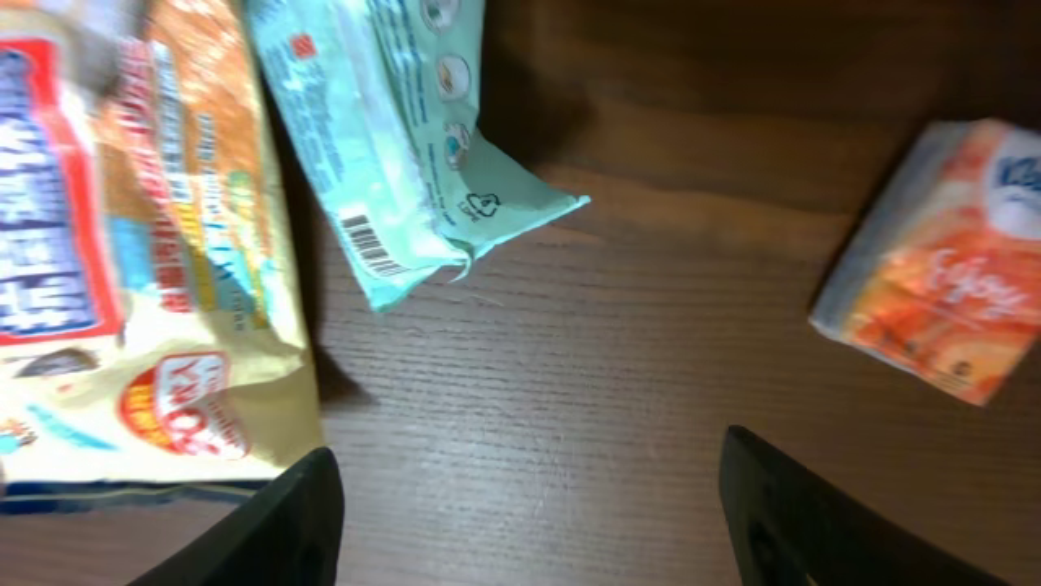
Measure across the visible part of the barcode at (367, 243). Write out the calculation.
Actual span ~ 2.2 cm
Opposite edges: (345, 216), (393, 274)
Span in pixels = sqrt((393 - 345)**2 + (274 - 216)**2) = 75 px
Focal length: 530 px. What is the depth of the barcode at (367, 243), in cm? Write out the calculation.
Depth = focal length * actual span / span in pixels = 530 * 2.2 / 75 = 15.5 cm
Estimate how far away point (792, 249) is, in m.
0.180
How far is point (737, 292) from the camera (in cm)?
18.5
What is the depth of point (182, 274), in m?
0.157
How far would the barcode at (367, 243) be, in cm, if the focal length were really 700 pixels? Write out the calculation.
Depth = focal length * actual span / span in pixels = 700 * 2.2 / 75 = 20.5 cm
